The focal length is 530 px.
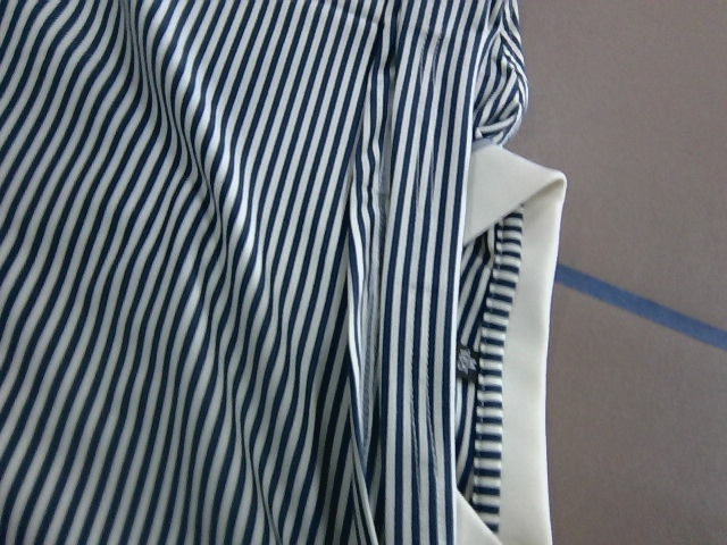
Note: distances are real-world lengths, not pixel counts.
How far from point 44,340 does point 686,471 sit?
27.6cm

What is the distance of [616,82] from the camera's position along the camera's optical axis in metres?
0.294

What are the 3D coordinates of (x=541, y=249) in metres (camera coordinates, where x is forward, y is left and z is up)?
(0.233, -0.078, 0.010)

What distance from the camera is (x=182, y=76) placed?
218 mm

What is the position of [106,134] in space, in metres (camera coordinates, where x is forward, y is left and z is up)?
(0.213, 0.105, 0.055)

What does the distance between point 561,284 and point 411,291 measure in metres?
0.084

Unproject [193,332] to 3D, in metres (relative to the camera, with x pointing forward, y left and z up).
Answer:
(0.195, 0.064, -0.023)

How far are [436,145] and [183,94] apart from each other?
108 millimetres

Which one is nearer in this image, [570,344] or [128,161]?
[128,161]

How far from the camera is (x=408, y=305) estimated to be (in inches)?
8.29

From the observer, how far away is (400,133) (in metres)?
0.232

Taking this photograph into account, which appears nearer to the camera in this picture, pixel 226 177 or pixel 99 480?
pixel 99 480

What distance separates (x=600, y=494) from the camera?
22.7cm

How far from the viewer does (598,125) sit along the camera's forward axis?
283mm

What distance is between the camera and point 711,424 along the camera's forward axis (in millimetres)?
250

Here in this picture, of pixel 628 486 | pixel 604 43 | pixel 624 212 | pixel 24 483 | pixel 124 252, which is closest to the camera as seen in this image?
pixel 24 483

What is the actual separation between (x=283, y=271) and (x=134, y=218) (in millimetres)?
61

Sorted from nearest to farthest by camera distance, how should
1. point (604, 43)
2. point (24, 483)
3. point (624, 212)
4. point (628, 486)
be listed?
point (24, 483) < point (628, 486) < point (624, 212) < point (604, 43)

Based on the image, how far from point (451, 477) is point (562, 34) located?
0.803ft

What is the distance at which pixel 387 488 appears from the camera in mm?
192

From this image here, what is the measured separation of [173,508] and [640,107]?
11.91 inches

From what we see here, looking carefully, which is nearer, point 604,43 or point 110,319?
point 110,319

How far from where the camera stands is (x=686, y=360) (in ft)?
0.840
